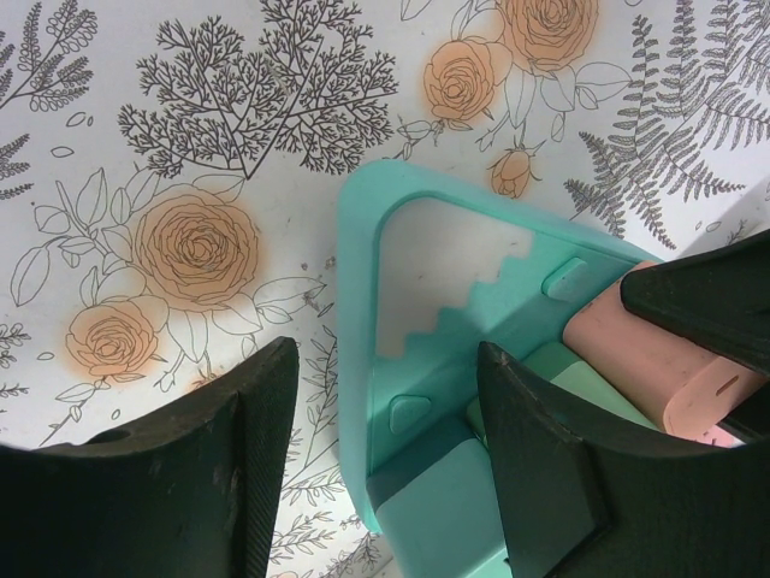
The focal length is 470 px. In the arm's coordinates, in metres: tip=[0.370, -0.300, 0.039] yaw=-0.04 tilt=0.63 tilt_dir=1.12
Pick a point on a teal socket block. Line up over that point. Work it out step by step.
Teal socket block: at (359, 301)
Going straight down, the gripper lands at: (384, 349)
Offset right in the picture ≈ -0.010 m
Offset up in the picture ≈ 0.020 m
Picture right, in the arm's axes = (cos(yaw), sin(yaw)) = (cos(-0.04), sin(-0.04)) = (0.999, -0.040)
Picture up, in the arm's axes = (-sin(yaw), cos(yaw)) = (0.040, 0.999)
Move = offset right × picture right + offset up × picture up = -0.010 × (0.999, -0.040) + 0.020 × (0.040, 0.999) = (-0.009, 0.020) m
Target = tip + move = (0.370, -0.300) + (-0.009, 0.020) = (0.361, -0.280) m
Distance to move = √((-0.009)² + 0.020²) = 0.022 m
Lined up to begin with (within 0.02 m)? 0.022 ≥ 0.02, so no
